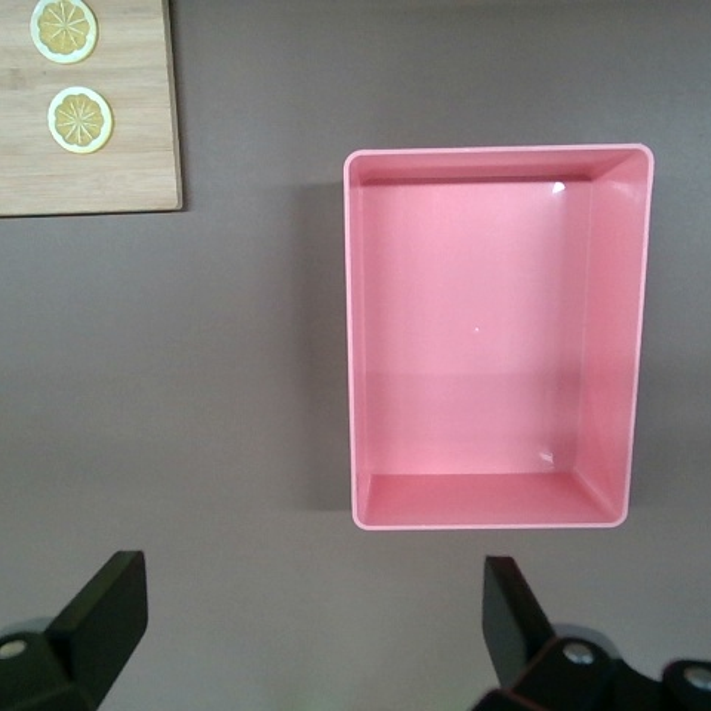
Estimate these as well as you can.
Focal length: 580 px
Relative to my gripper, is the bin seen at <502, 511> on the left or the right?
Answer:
Right!
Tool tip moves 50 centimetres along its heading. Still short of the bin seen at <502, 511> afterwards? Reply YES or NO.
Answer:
NO
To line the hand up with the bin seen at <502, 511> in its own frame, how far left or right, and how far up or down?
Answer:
14.7 centimetres right, 12.2 centimetres down
